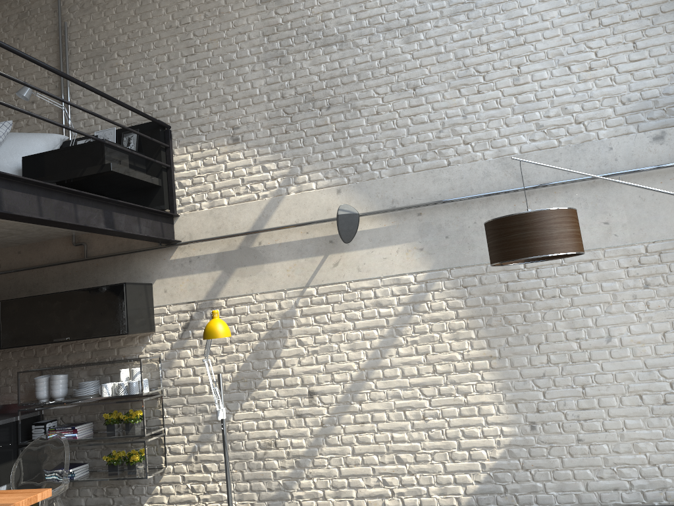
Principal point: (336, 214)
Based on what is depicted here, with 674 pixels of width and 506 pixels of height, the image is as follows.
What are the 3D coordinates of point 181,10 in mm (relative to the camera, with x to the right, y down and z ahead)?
(-1454, -1914, 5464)

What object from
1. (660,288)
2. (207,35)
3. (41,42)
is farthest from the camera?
(41,42)

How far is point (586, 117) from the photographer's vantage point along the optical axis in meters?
4.31

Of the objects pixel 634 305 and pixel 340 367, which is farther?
pixel 340 367

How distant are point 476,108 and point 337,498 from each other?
319 centimetres

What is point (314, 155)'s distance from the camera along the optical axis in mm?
4877

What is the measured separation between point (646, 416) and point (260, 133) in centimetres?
362

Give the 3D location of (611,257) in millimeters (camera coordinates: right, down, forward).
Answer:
(1954, 304, 4142)

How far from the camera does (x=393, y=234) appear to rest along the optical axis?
460cm

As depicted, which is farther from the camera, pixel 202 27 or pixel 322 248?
pixel 202 27

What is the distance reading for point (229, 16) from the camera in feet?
17.4

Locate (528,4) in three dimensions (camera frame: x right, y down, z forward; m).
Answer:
(1.49, -1.64, 4.54)

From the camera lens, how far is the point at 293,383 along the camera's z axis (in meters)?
4.67

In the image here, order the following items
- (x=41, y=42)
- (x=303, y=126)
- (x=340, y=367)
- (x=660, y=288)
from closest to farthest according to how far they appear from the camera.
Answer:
(x=660, y=288) → (x=340, y=367) → (x=303, y=126) → (x=41, y=42)

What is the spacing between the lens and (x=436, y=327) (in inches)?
174

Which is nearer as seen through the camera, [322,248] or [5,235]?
[322,248]

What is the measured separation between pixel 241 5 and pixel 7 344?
3618mm

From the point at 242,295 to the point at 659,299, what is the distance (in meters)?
3.15

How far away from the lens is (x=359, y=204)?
4.71m

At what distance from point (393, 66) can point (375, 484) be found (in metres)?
3.28

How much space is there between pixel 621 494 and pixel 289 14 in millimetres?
4493

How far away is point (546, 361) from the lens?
4175 millimetres

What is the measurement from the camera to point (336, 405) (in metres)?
4.56
